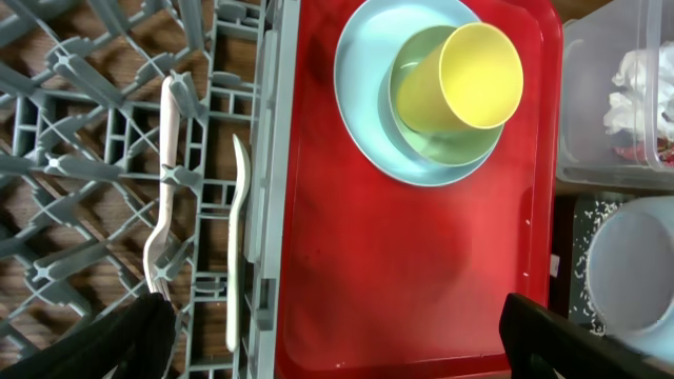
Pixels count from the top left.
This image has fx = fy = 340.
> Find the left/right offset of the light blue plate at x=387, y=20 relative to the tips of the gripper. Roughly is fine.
2 in to the right
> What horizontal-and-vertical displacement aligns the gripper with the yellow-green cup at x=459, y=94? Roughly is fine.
4 in to the right, then 1 in up
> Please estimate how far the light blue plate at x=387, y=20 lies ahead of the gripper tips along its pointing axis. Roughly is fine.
11 in
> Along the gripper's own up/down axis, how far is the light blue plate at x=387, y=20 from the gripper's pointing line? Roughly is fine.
3 in up
